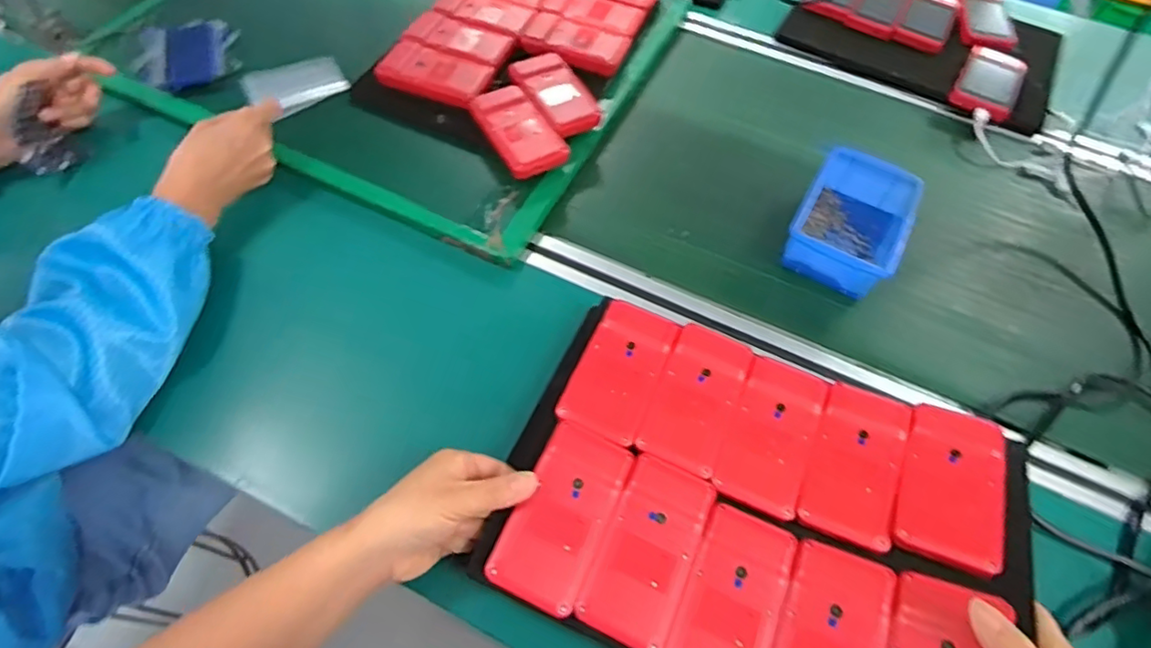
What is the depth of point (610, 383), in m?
0.461
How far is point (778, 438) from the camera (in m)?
0.443
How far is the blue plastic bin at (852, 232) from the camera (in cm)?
61.1
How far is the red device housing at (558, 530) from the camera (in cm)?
40.9
